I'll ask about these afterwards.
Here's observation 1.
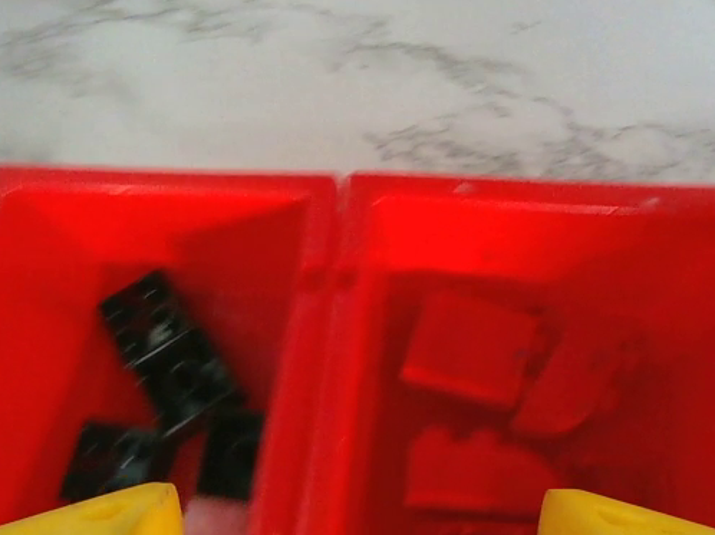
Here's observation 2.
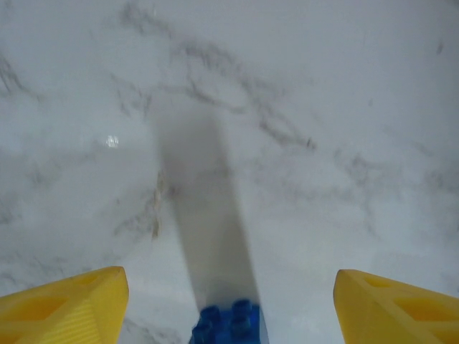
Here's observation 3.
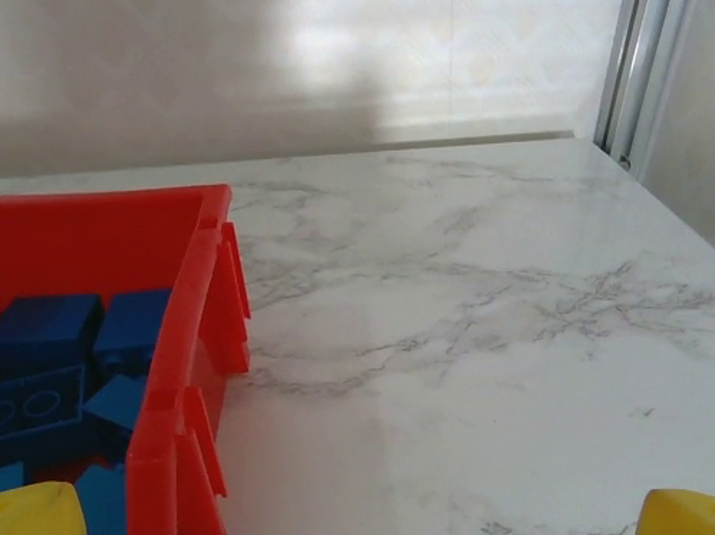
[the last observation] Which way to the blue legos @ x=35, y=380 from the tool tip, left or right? Left
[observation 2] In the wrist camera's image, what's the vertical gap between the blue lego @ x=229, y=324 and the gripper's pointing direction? 0.037 meters down
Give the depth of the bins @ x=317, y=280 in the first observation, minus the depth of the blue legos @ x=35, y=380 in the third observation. -0.065 meters
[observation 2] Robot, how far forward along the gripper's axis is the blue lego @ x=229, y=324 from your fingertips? 0.013 meters
